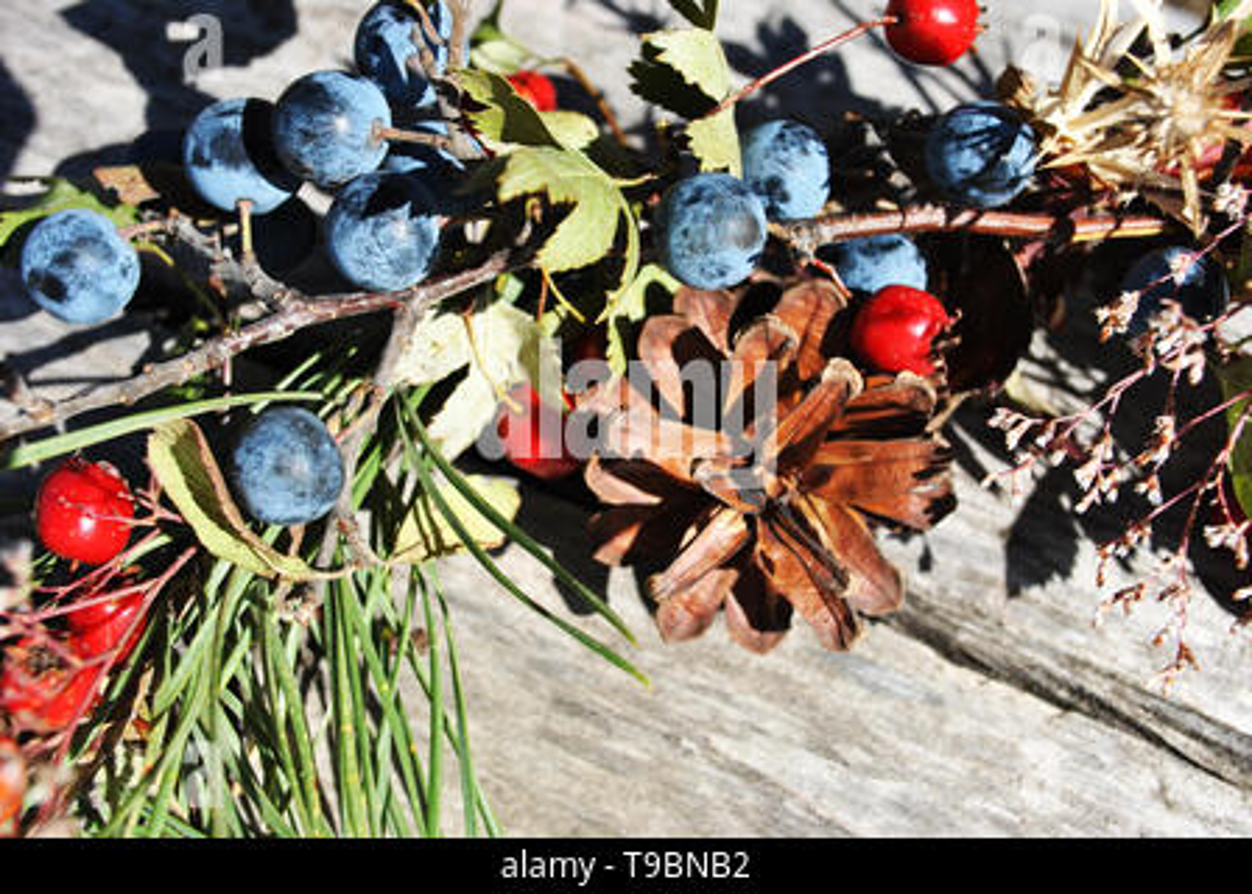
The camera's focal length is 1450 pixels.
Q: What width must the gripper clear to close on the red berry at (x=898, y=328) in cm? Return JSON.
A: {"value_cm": 1.1}
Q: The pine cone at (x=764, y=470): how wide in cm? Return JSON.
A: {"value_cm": 4.2}
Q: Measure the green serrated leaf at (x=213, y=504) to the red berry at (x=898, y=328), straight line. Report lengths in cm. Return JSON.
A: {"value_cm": 7.9}
